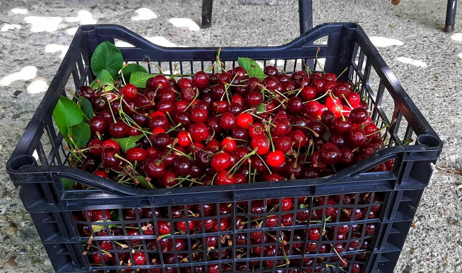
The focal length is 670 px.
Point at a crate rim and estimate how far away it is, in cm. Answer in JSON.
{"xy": [29, 164], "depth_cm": 76.3}
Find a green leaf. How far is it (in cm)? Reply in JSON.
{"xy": [67, 116], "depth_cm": 91.9}
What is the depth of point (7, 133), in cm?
129.3
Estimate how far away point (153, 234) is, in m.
0.831
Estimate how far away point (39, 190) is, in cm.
78.5
